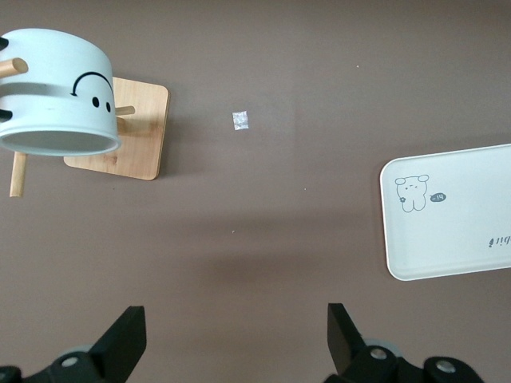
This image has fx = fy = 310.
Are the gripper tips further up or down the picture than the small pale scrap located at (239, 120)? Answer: Down.
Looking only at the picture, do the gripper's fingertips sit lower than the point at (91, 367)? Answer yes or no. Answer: No.
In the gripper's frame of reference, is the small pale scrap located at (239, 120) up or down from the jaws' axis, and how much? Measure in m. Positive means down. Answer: -0.157
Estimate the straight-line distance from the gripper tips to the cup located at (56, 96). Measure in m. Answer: 0.217
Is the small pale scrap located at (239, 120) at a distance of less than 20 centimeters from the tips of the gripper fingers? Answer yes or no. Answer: No.
